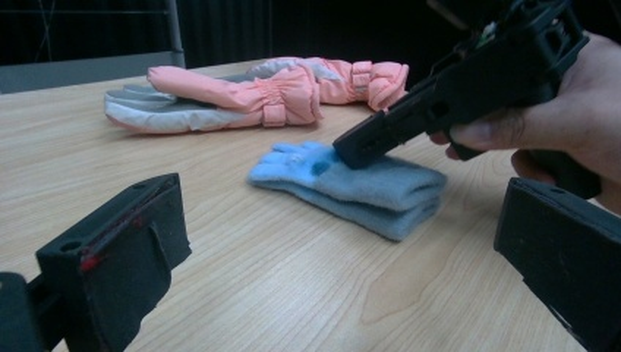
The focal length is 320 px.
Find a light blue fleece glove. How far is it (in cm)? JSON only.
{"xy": [382, 195], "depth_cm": 19.0}
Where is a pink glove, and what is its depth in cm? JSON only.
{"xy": [277, 100], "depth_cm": 31.6}
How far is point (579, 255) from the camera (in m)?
0.07
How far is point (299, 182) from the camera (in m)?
0.22
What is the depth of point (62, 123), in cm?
31.3
